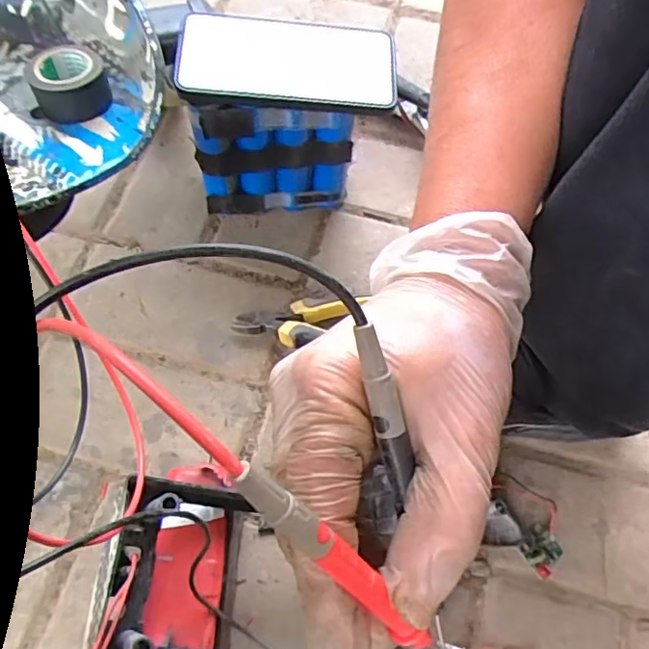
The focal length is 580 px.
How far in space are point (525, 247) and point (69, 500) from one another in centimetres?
38.8

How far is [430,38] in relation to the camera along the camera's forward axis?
667 mm

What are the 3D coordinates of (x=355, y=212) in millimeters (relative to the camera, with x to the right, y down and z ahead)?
(31, -110, 570)

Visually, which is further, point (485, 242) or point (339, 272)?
point (339, 272)

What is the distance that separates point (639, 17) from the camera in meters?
0.168

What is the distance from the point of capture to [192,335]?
50.3 cm

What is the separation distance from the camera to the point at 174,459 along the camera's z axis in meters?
0.459

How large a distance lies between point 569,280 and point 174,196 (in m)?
0.413

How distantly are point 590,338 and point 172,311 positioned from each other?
0.357 metres

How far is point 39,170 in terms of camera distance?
1.163 ft

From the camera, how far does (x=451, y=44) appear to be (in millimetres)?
251

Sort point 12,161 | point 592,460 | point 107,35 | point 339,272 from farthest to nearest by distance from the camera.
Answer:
point 339,272 → point 592,460 → point 107,35 → point 12,161

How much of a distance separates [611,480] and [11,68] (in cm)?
55.2

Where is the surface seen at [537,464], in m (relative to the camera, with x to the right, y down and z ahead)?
(0.172, 0.113, 0.466)

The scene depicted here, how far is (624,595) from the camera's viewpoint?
0.429 m

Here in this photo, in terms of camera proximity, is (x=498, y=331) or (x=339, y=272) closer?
(x=498, y=331)

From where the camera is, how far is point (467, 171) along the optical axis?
0.220 metres

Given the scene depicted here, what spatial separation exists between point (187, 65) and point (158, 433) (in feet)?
0.994

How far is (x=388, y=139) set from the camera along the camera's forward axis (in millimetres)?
607

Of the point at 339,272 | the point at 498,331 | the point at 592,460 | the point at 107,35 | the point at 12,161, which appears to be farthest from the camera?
the point at 339,272

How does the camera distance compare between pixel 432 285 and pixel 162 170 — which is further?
pixel 162 170

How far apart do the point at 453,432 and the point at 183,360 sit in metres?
0.360

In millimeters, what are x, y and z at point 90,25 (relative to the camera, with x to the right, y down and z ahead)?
(-171, -219, 424)
